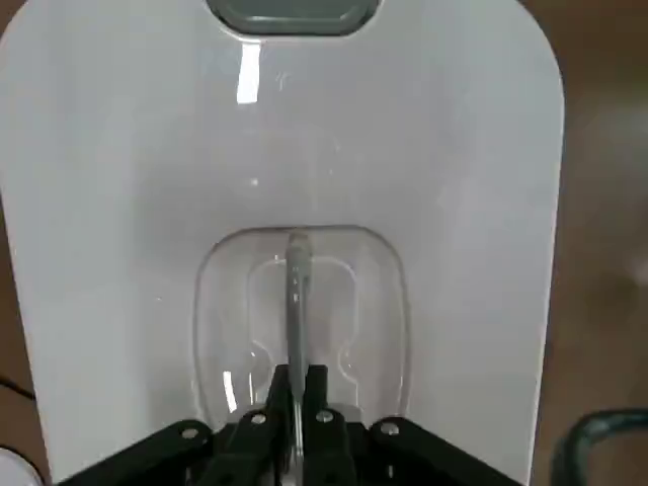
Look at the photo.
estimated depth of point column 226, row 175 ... 15.3 centimetres
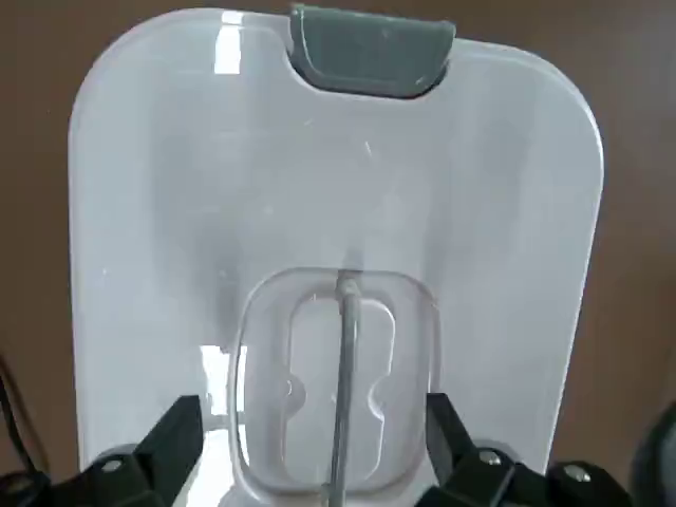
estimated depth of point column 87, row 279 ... 16.3 centimetres
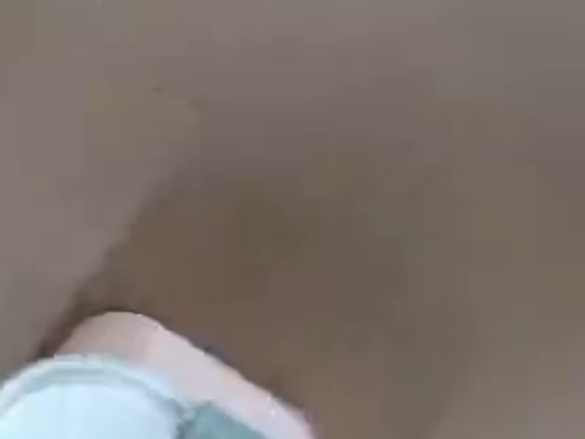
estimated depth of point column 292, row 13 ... 50.0 centimetres
